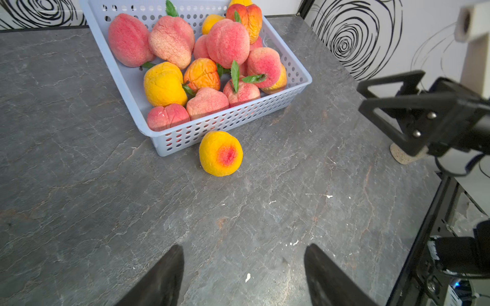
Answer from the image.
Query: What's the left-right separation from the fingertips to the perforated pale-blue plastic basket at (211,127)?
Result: 5 cm left
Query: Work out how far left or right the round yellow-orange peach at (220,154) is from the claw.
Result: 3 cm left
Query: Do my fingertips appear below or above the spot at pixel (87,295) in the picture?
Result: Above
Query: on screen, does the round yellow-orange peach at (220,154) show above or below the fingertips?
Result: Above
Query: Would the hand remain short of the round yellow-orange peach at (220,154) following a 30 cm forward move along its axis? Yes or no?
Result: No
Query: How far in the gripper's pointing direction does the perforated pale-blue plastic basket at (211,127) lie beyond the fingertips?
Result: 21 cm
